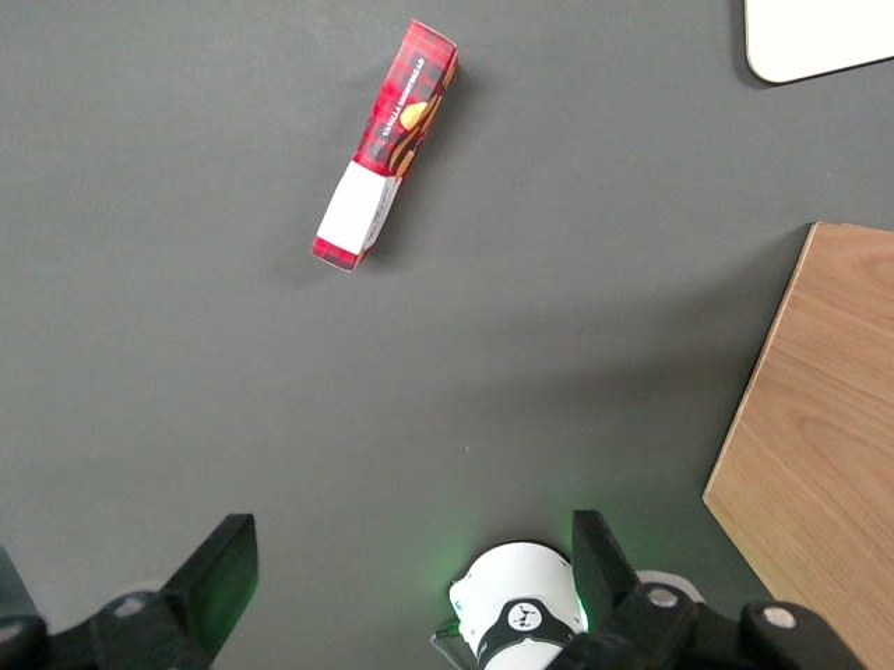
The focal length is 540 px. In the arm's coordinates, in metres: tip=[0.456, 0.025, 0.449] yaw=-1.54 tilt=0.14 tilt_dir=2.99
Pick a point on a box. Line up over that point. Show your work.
Box: pixel (423, 66)
Spot straight below the gripper: (447, 267)
Gap right in the image ~ -0.014 m
Gap up in the image ~ 0.181 m
Image right, in the arm's axes = (cos(yaw), sin(yaw)) = (cos(-1.54), sin(-1.54)) = (0.031, -1.000)
Image up, in the arm's axes = (-sin(yaw), cos(yaw)) = (1.000, 0.031)
Move = gap right * image right + gap up * image up = -0.014 * (0.031, -1.000) + 0.181 * (1.000, 0.031) = (0.181, 0.020) m
New position = tip + move = (0.456, 0.025) + (0.181, 0.020) = (0.637, 0.045) m
Length of the move = sqrt(0.181**2 + 0.020**2) = 0.182 m
Lined up already (within 0.02 m)? 0.182 >= 0.02, so no
